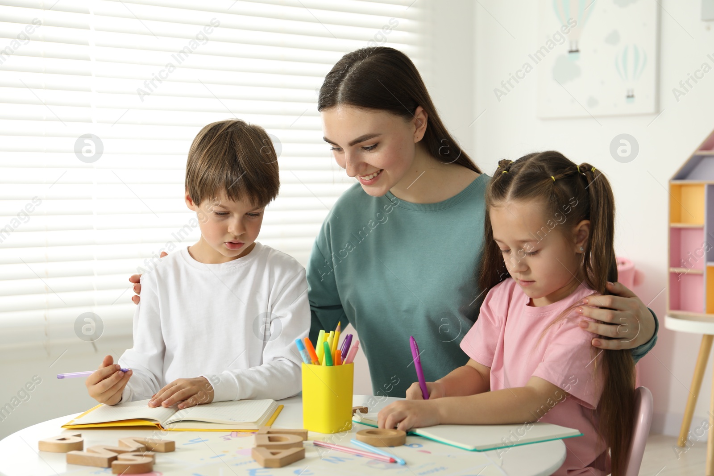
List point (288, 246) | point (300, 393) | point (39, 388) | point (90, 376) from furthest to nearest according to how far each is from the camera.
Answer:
point (288, 246)
point (39, 388)
point (300, 393)
point (90, 376)

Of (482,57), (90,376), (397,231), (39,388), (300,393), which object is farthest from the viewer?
(482,57)

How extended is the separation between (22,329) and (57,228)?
0.36 meters

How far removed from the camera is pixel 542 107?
3070mm

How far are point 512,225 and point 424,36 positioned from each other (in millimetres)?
2208

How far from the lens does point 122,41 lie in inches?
91.9

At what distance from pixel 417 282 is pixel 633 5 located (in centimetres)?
203

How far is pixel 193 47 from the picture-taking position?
249cm

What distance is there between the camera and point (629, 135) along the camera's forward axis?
9.20 feet

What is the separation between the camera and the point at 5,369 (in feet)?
6.95

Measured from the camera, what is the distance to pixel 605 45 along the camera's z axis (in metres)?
2.84

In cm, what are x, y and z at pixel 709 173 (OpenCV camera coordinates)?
(137, -25, 243)

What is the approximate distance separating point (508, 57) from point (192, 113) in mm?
1670

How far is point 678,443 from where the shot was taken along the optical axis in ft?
8.43

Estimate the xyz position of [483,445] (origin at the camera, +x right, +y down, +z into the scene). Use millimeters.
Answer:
(169, 279, 837)

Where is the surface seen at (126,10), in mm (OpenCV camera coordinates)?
(-866, -858, 2354)

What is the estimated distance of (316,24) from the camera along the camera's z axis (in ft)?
9.19

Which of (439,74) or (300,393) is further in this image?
(439,74)

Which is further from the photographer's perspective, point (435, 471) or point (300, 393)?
point (300, 393)

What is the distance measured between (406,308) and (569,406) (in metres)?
0.47

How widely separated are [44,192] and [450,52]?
2023 millimetres

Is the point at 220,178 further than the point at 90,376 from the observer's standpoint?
Yes

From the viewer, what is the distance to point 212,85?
2555 millimetres
